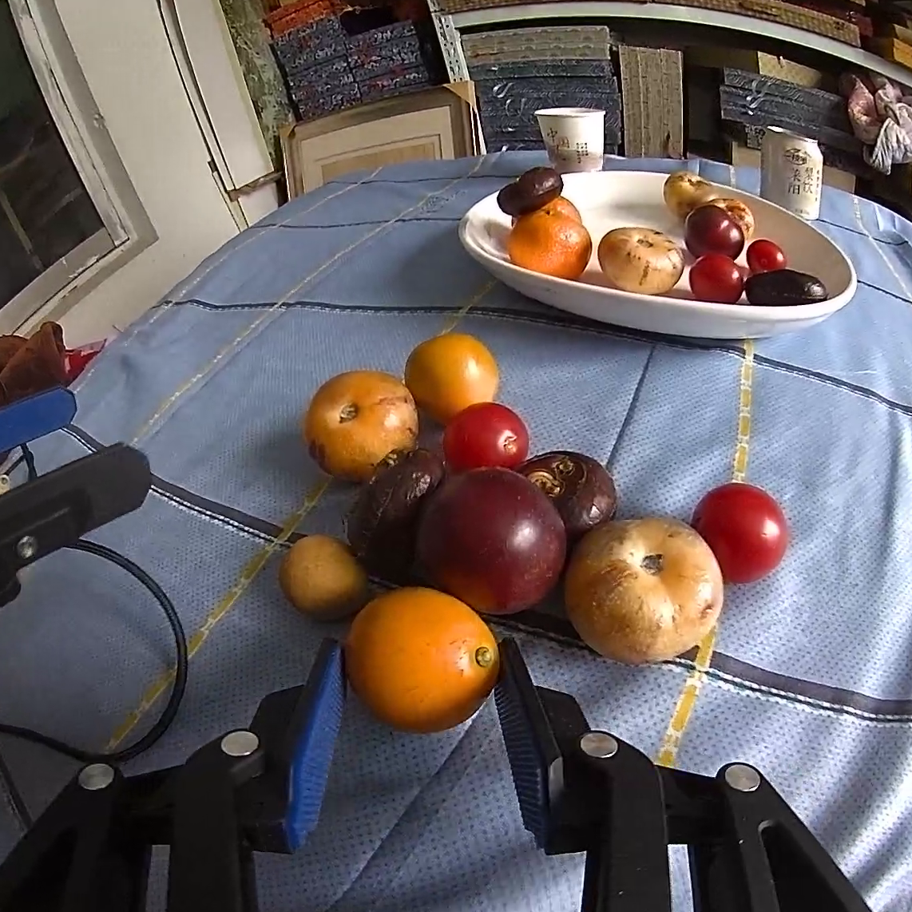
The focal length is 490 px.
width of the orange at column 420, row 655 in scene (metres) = 0.035
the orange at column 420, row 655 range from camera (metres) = 0.108
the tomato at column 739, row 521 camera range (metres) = 0.121
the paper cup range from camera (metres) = 0.344
